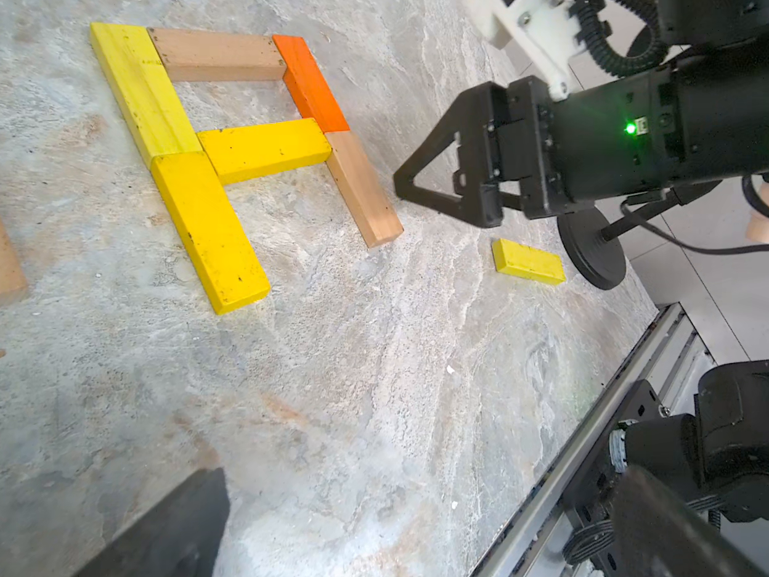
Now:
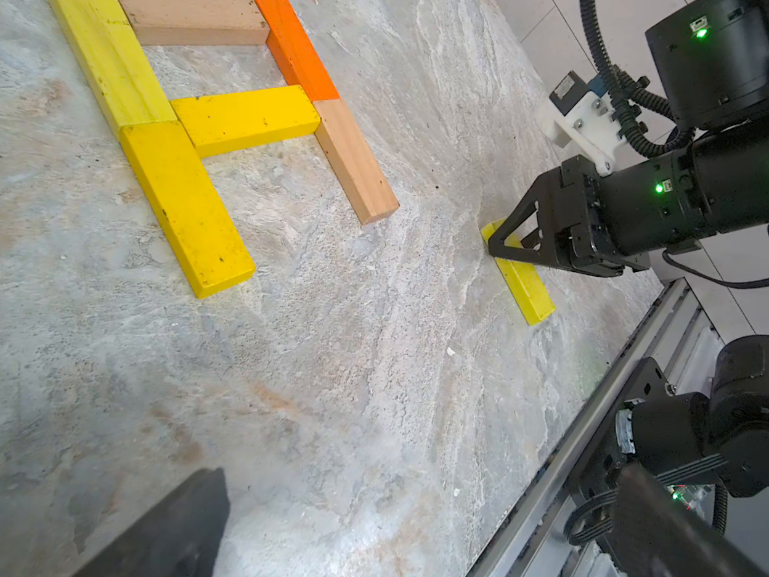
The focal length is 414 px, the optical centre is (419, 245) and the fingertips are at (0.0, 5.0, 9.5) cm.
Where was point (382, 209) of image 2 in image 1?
[388, 234]
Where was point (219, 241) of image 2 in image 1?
[238, 262]
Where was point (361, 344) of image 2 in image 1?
[366, 360]
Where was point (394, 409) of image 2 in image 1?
[396, 423]
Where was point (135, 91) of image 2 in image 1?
[166, 124]
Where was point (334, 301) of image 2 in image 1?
[342, 319]
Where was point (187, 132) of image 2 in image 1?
[211, 161]
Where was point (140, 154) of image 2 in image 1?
[169, 181]
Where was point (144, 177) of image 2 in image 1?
[172, 202]
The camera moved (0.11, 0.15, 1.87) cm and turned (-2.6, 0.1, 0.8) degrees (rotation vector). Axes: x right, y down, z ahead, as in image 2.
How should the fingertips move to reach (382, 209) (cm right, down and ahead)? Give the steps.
Match in image 1: (388, 234)
Lens distortion: small
With the camera's turn undone = (388, 234) rotated by (2.6, -0.1, -0.8) degrees = (387, 216)
Parallax in y = 216 - 209 = 7 px, too small to triangulate
Depth: about 29.0 cm
Right of the camera: about -2.6 cm
Down from the camera: about -2.3 cm
Offset = (right, down, depth) - fingertips = (-2.6, -2.3, 29.0) - (0.0, 5.0, 9.5) = (-2.6, -7.3, 19.5) cm
Would closing now pinch that exact spot? no
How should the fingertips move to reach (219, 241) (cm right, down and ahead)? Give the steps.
Match in image 1: (238, 262)
Lens distortion: small
With the camera's turn undone = (238, 262) rotated by (2.6, -0.1, -0.8) degrees = (237, 246)
Parallax in x = 237 - 219 = 18 px
Pixels from centre = 237 - 419 = -182 px
Depth = (focal length * move right - pixels from centre * move ahead) / parallax = (414 * 0.11 - (-182) * 1.87) / 18 = (45.54 - (-340.34)) / 18 = 385.88 / 18 = 21.4 cm
Right of the camera = (x - centre x) * depth / focal length = (219 - 419) * 21.4 / 414 = -10.3 cm
Down from the camera = (y - centre y) * depth / focal length = (241 - 245) * 21.4 / 414 = -0.2 cm
Offset = (right, down, depth) - fingertips = (-10.3, -0.2, 21.4) - (0.0, 5.0, 9.5) = (-10.3, -5.2, 11.9) cm
Would closing now pinch that exact spot? no
